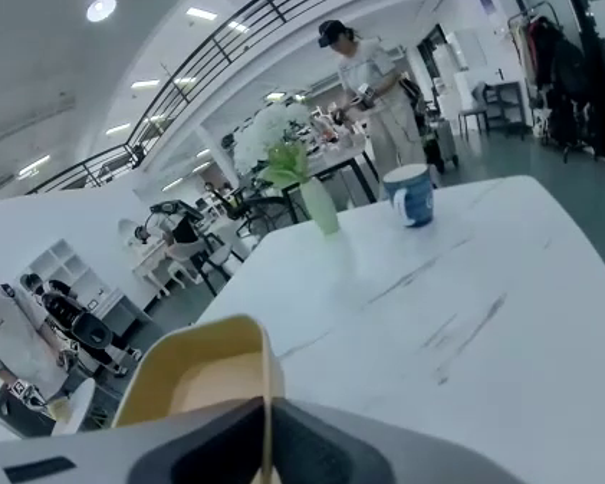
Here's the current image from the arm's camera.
Please tell me the depth of the surface at 420,230 as seen from the camera. Give it in m. Just the number.
0.35
the surface at 270,117 vs the surface at 280,208, which is further away
surface at 280,208
At what distance from the camera does the surface at 127,335 appear, in m? Just the number.
2.47
Range to the surface at 112,161, in m? Just the number.
3.90
Is the surface at 371,359 in front of the surface at 190,306, as seen from the camera? (yes/no)
Yes.
